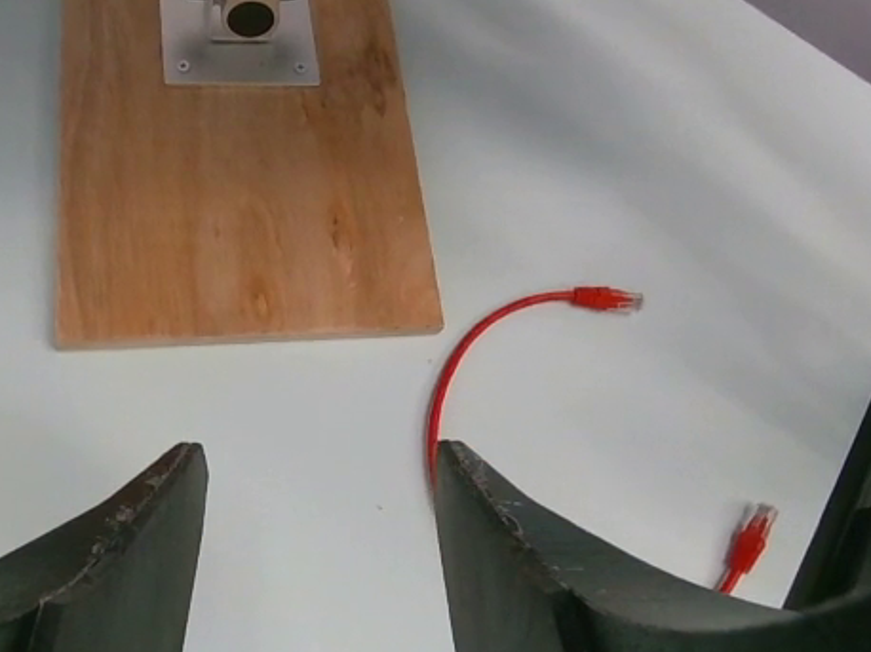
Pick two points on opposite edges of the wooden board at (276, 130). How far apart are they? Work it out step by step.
Physical span ≈ 22.0 cm
Edges: (61, 130), (409, 130)
Span in pixels = 409 - 61 = 348 px
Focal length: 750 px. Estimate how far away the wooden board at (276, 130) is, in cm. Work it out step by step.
Distance = focal length · physical span / span in pixels = 750 · 22.0 / 348 = 47.4 cm
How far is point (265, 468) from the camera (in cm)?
41.1
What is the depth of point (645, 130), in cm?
53.5
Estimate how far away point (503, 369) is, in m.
0.455
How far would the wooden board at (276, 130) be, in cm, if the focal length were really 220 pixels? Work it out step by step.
Distance = focal length · physical span / span in pixels = 220 · 22.0 / 348 = 13.9 cm
